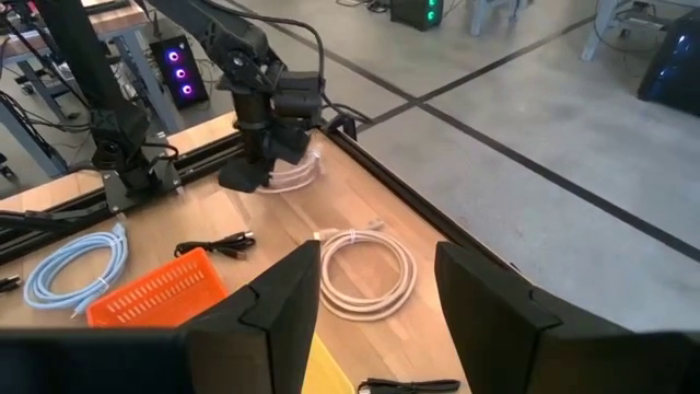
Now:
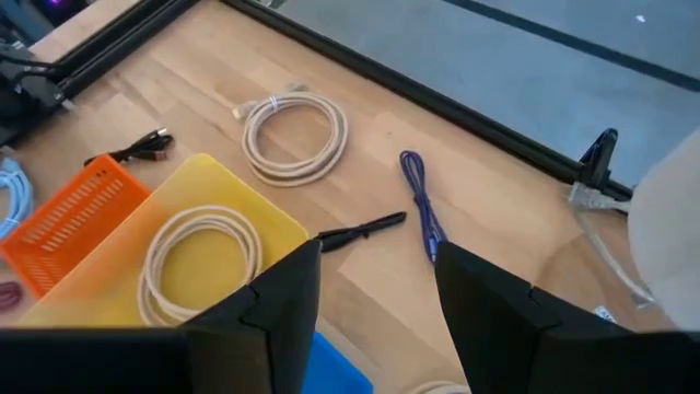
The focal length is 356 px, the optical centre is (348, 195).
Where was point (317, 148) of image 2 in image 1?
[383, 288]
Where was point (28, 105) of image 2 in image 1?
[152, 184]
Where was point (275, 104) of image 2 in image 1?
[353, 237]
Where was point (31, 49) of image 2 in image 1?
[169, 139]
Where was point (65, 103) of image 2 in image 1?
[178, 188]
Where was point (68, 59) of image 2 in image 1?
[192, 154]
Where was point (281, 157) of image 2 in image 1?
[347, 287]
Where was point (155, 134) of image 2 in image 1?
[242, 235]
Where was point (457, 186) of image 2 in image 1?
hidden
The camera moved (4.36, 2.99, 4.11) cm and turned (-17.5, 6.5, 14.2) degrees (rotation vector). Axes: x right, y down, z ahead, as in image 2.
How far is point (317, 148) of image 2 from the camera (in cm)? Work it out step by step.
Match in image 1: (383, 288)
Lens distortion: small
Without the rotation = (383, 288) rotated by (17.5, -6.5, -14.2) degrees = (350, 172)
Disparity in x = 350 - 317 = 33 px
Pixels from centre = 350 - 348 = 2 px
Depth = (focal length × move right - pixels from centre × move ahead) / disparity = (356 × 4.36 - 2 × 4.11) / 33 = (1552.16 - 8.22) / 33 = 1543.94 / 33 = 46.8 cm
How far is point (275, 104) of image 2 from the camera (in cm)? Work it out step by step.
Match in image 1: (353, 237)
Lens distortion: small
Without the rotation = (353, 237) rotated by (17.5, -6.5, -14.2) degrees = (309, 131)
Disparity in x = 309 - 275 = 34 px
Pixels from centre = 309 - 348 = -39 px
Depth = (focal length × move right - pixels from centre × move ahead) / disparity = (356 × 4.36 - (-39) × 4.11) / 34 = (1552.16 - (-160.29)) / 34 = 1712.45 / 34 = 50.4 cm
